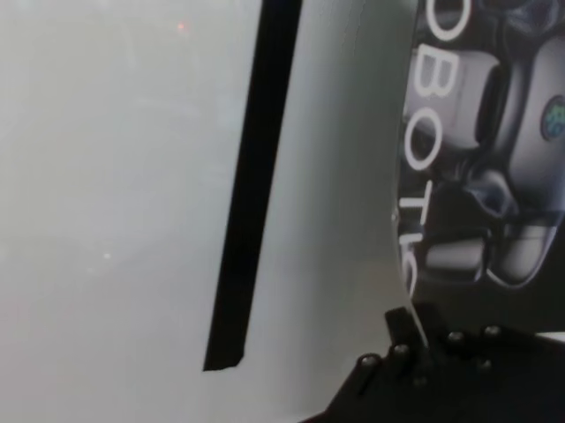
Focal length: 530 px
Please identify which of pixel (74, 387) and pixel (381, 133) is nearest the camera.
pixel (74, 387)

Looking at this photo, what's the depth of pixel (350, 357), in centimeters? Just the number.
23.4

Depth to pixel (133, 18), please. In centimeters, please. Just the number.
14.8

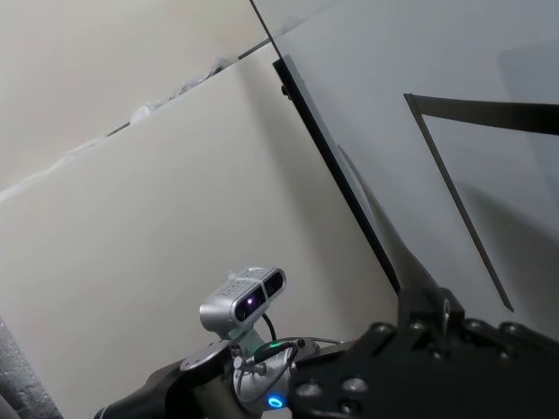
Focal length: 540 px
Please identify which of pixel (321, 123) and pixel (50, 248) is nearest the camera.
pixel (321, 123)

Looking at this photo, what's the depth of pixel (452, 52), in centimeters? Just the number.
30.3

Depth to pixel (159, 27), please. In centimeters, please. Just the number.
118.5

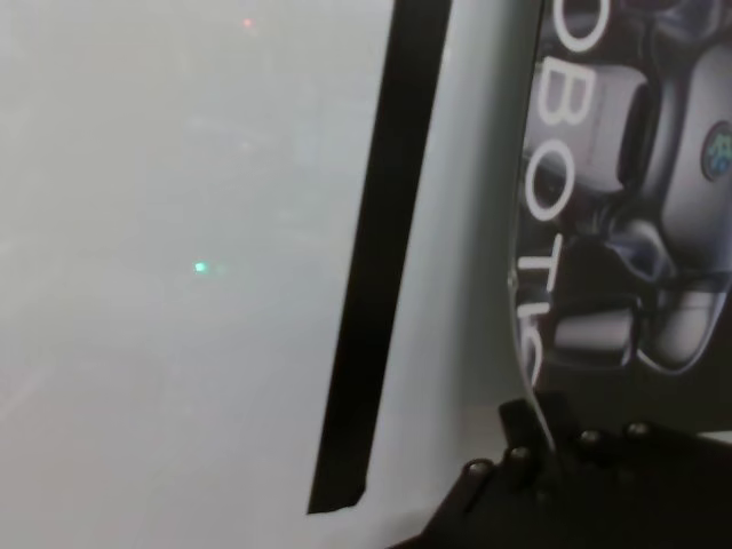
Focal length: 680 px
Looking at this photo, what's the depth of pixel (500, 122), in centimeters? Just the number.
17.6

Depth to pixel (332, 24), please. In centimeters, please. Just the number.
16.3

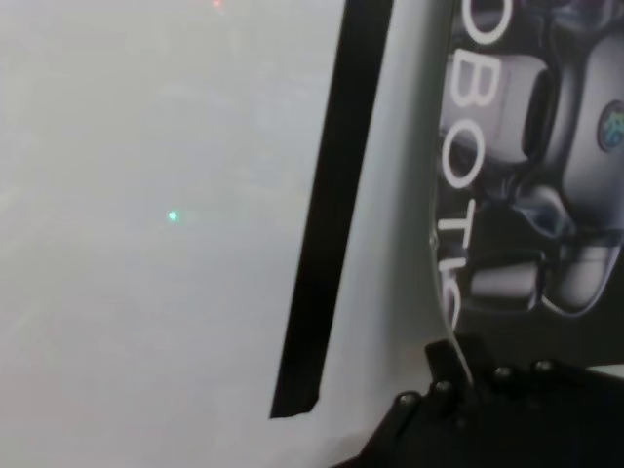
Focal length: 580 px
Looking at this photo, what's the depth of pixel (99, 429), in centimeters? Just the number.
14.1

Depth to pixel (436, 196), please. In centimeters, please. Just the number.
19.8

